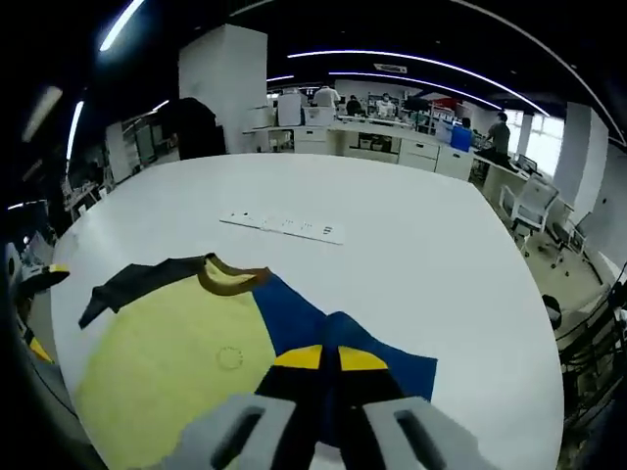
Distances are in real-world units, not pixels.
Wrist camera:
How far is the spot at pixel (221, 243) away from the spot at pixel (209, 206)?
207mm

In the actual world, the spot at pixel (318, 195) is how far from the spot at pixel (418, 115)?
5684mm

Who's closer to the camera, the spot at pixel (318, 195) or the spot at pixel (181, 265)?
the spot at pixel (181, 265)

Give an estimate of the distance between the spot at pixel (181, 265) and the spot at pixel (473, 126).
6269mm

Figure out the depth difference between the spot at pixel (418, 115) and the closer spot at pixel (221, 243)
3885mm

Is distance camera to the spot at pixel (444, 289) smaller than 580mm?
yep

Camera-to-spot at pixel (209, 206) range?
502mm

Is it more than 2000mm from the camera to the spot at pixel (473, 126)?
yep

